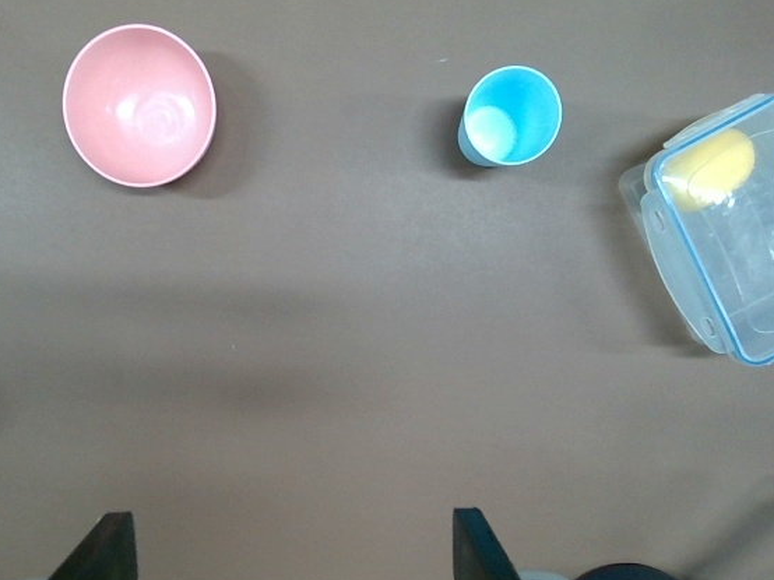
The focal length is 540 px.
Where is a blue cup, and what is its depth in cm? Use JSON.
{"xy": [510, 125], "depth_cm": 49.4}
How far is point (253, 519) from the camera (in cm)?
56.6
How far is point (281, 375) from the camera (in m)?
0.54
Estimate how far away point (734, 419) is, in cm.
52.8
